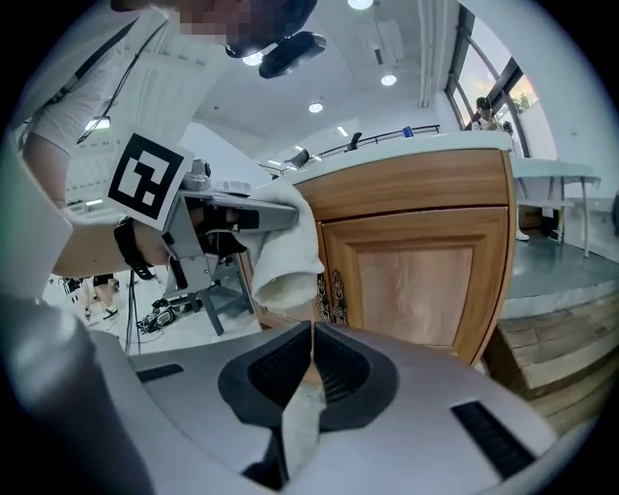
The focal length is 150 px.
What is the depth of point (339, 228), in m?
0.224
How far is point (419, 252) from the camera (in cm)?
17.6
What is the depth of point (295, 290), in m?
0.168
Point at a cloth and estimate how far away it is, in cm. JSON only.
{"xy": [286, 263], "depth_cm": 15.6}
